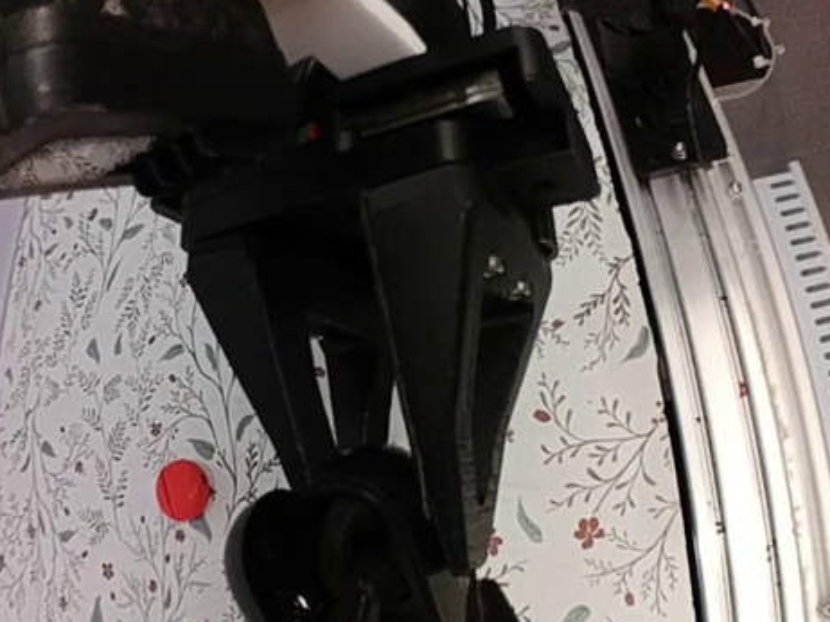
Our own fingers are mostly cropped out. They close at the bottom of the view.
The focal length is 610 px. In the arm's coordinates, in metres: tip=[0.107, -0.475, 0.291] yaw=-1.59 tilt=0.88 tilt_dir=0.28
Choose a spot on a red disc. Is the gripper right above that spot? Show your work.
Red disc: at (184, 488)
Going straight down, the gripper lands at: (583, 544)
Error right in the picture: about -0.296 m
Error up in the picture: about 0.037 m
Picture right, in the arm's axes = (cos(yaw), sin(yaw)) = (cos(-1.59), sin(-1.59)) = (-0.019, -1.000)
Picture up, in the arm's axes = (-sin(yaw), cos(yaw)) = (1.000, -0.019)
Move = error right * picture right + error up * picture up = -0.296 * (-0.019, -1.000) + 0.037 * (1.000, -0.019) = (0.043, 0.295) m
Target = tip + move = (0.107, -0.475) + (0.043, 0.295) = (0.150, -0.180) m
Distance to move = sqrt(0.043^2 + 0.295^2) = 0.298 m
Lined up (within 0.02 m)? 0.298 >= 0.02, so no
